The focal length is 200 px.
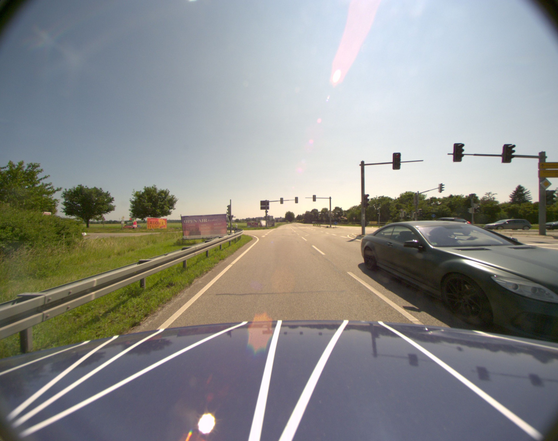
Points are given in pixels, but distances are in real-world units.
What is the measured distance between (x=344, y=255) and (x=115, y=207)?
72288 millimetres

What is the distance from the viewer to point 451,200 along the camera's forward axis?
75.8m

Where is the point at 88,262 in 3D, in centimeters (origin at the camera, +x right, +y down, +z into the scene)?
(-846, 177, 863)

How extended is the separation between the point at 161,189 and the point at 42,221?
4552cm

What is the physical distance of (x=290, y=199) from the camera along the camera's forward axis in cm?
4303

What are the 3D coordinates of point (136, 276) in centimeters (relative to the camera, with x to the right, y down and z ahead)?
(-270, 101, 369)

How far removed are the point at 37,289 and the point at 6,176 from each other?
14.6m

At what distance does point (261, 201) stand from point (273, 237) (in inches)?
1074

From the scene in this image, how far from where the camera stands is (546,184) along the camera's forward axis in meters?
15.0

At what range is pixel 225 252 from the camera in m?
10.2

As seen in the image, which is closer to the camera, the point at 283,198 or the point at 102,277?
the point at 102,277

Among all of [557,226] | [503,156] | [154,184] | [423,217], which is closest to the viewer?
[503,156]

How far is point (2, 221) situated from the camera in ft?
28.4

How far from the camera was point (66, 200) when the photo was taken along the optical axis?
54.6m

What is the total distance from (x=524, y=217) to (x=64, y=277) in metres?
103

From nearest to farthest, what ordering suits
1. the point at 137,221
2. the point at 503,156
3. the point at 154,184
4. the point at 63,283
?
the point at 63,283 < the point at 503,156 < the point at 137,221 < the point at 154,184

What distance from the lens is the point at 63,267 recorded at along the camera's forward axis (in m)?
7.57

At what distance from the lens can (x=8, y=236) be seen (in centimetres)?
829

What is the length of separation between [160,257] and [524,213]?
99710 mm

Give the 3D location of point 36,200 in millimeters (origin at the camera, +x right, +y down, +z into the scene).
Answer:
(-16546, -1480, 13311)

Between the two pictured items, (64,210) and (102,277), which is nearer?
(102,277)

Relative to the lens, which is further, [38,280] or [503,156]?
[503,156]

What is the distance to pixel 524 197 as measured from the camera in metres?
69.8
